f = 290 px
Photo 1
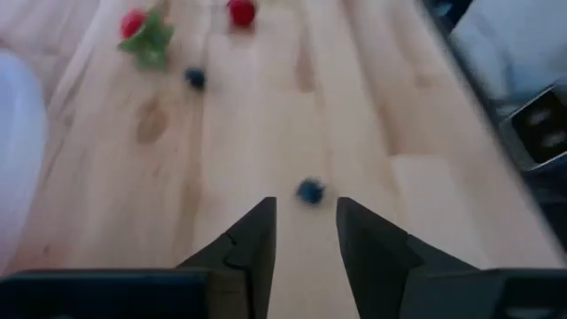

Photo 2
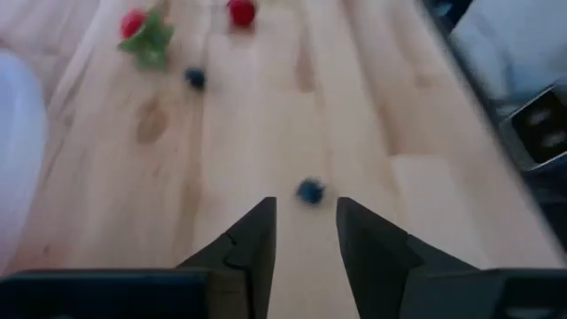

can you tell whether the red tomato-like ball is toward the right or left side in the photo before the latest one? Left.
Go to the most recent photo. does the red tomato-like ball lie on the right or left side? Left.
